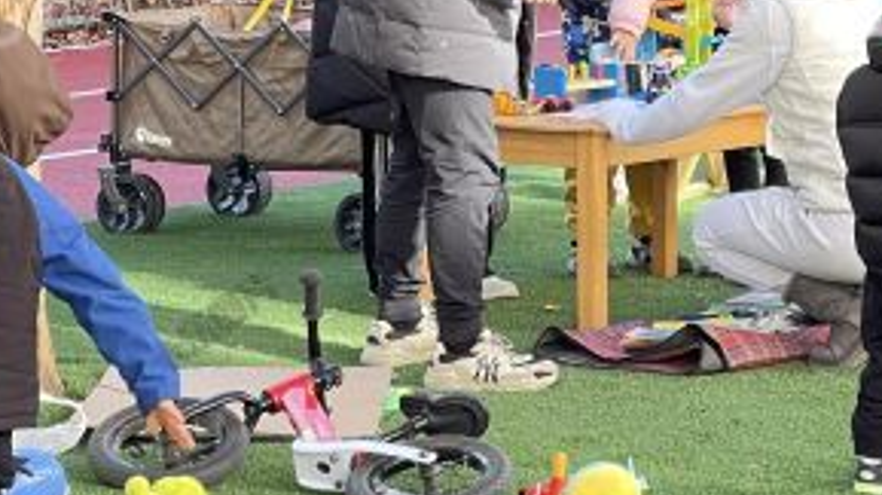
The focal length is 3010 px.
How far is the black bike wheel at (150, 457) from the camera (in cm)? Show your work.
Edges: (85, 447), (249, 445)
True span ≈ 38.6 cm
Span in pixels = √((249 − 85)² + (447 − 445)²) = 164 px
Distance from the camera = focal length × true span ÷ span in pixels = 3010 × 38.6 ÷ 164 = 708.5 cm
